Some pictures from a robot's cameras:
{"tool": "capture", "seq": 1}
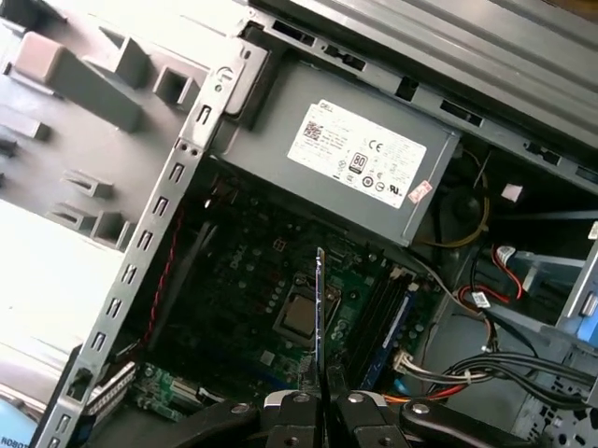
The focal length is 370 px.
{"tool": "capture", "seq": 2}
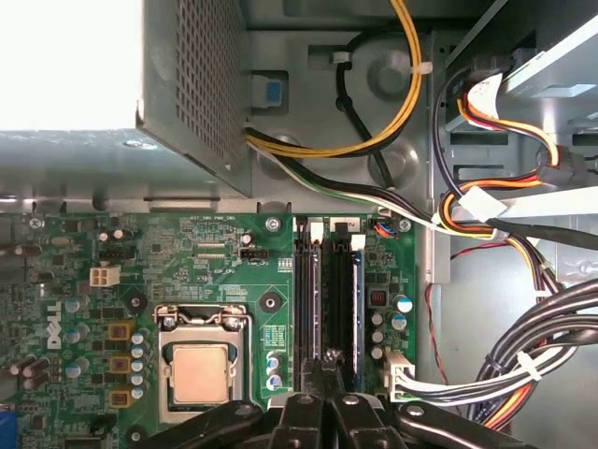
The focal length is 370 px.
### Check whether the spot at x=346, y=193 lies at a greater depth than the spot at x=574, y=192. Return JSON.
{"value": true}

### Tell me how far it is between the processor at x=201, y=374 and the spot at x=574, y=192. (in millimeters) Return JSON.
{"value_mm": 184}

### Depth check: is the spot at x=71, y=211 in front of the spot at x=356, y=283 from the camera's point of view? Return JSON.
{"value": false}

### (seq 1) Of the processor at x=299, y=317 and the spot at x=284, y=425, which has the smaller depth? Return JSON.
{"value": "spot at x=284, y=425"}

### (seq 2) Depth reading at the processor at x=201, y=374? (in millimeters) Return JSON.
{"value_mm": 199}

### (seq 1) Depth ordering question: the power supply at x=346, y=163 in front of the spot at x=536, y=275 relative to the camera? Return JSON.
{"value": true}

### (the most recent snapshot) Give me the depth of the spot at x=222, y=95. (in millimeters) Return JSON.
{"value_mm": 133}

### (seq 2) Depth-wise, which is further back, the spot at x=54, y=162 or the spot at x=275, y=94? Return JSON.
{"value": "spot at x=275, y=94"}

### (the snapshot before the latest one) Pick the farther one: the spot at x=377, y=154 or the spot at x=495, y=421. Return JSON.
{"value": "spot at x=495, y=421"}

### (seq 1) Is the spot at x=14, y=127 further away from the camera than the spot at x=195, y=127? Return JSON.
{"value": true}

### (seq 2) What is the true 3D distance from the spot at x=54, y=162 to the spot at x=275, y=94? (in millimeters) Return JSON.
{"value_mm": 140}

